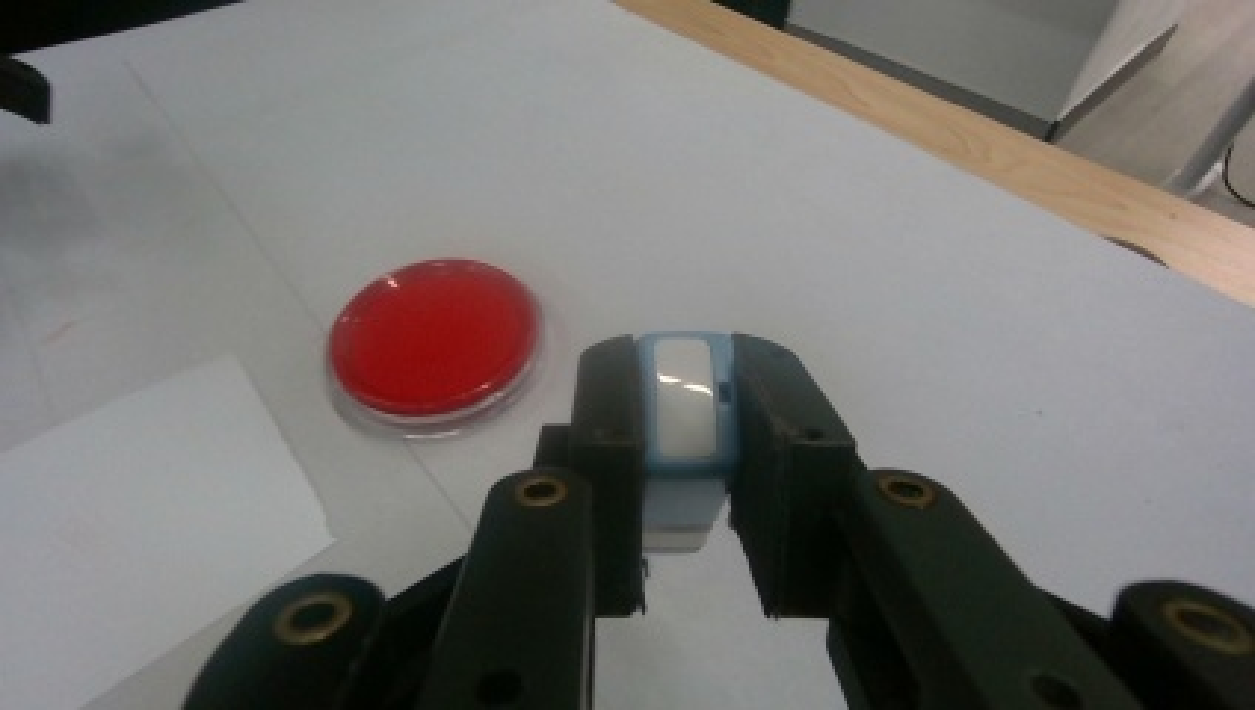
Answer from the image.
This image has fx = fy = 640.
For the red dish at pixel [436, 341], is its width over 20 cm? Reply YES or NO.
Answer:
NO
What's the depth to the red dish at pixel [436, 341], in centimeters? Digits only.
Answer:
23.4
